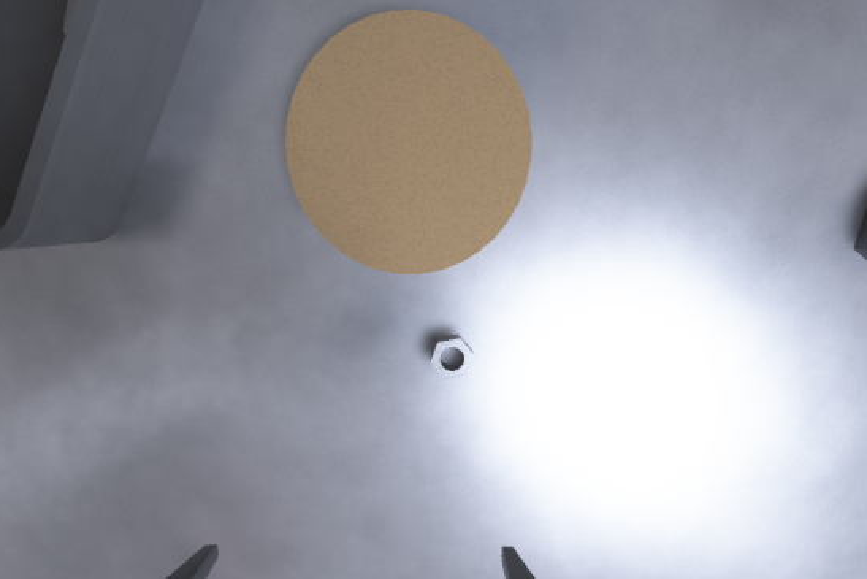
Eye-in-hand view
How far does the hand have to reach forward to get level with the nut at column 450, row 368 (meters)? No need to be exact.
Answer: 0.09
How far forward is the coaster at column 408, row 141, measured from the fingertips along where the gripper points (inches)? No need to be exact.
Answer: 3
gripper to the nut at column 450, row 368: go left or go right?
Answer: right
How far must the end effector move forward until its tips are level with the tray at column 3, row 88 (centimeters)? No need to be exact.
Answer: 9
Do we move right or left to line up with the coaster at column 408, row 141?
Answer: right
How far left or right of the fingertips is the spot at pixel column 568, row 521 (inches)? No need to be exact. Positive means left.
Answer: -3
